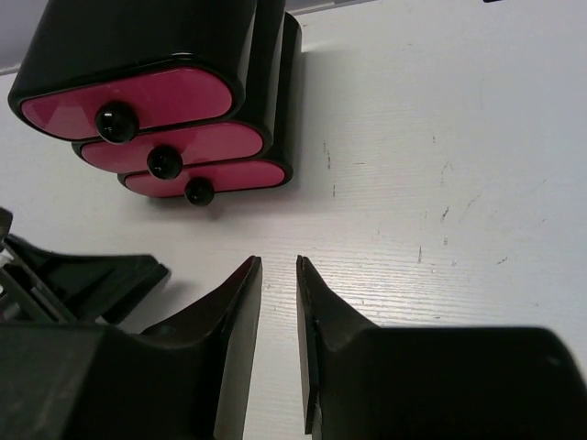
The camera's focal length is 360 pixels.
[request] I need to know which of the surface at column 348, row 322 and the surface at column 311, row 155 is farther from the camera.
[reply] surface at column 311, row 155
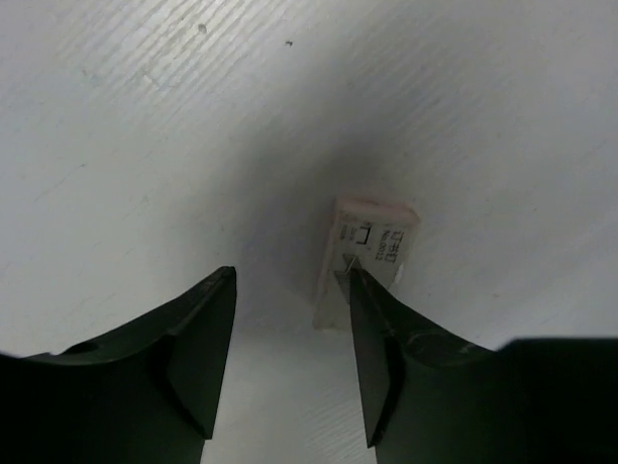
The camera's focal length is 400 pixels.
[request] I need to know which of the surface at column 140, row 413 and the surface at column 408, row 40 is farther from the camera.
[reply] surface at column 408, row 40
